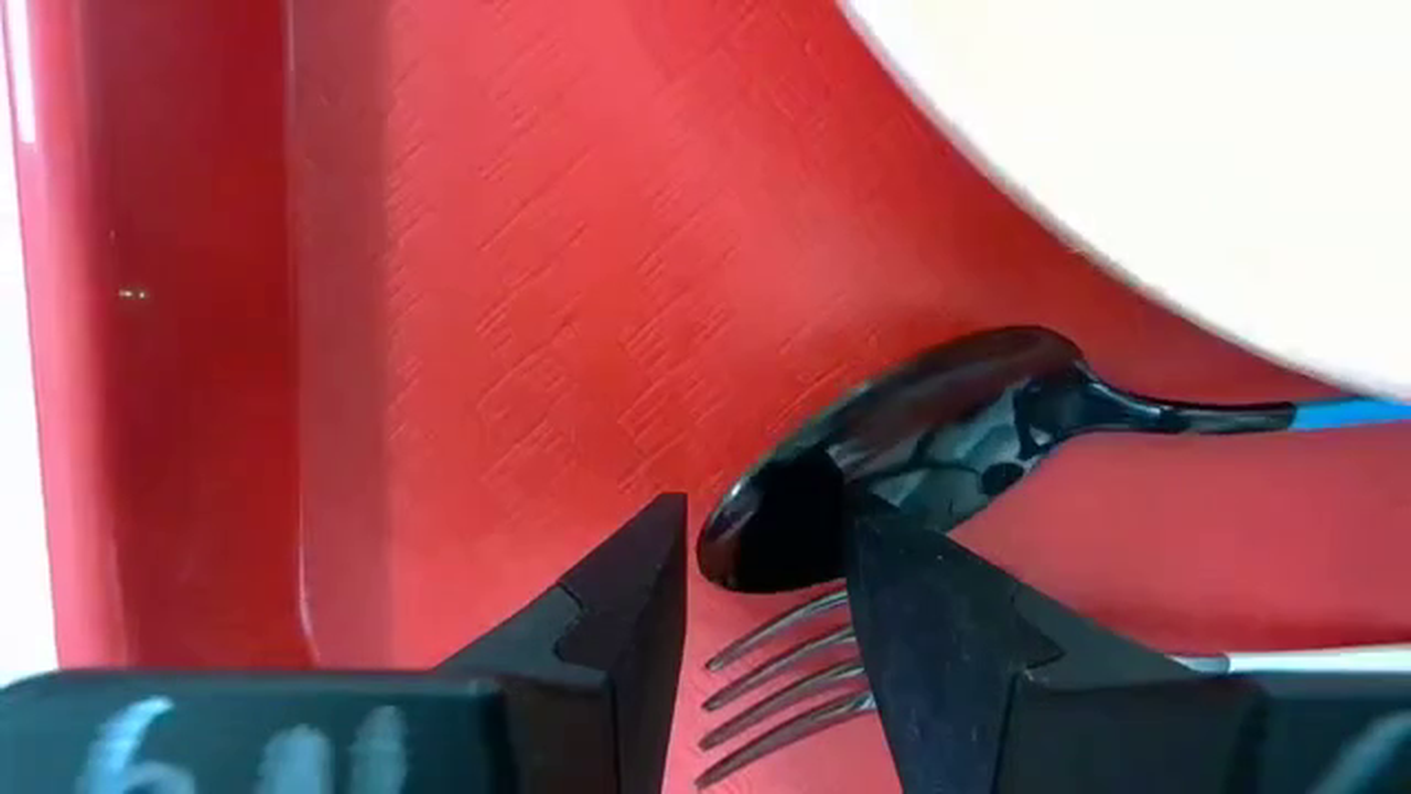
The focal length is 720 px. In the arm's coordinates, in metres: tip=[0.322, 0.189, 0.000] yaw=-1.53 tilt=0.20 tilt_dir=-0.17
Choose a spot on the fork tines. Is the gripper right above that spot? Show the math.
Fork tines: at (768, 671)
Spot straight below the gripper: (776, 527)
Error right in the image ≈ -0.001 m
Error up in the image ≈ -0.025 m
Image right, in the arm's axes = (cos(yaw), sin(yaw)) = (cos(-1.53), sin(-1.53)) = (0.041, -0.999)
Image up, in the arm's axes = (-sin(yaw), cos(yaw)) = (0.999, 0.041)
Move = error right × image right + error up × image up = -0.001 × (0.041, -0.999) + (-0.025) × (0.999, 0.041) = (-0.025, 0.000) m
Goal = tip + move = (0.322, 0.189) + (-0.025, 0.000) = (0.297, 0.189) m
Length of the move = √((-0.025)² + 0.000²) = 0.025 m
Lined up (within 0.02 m)? 0.025 ≥ 0.02, so no
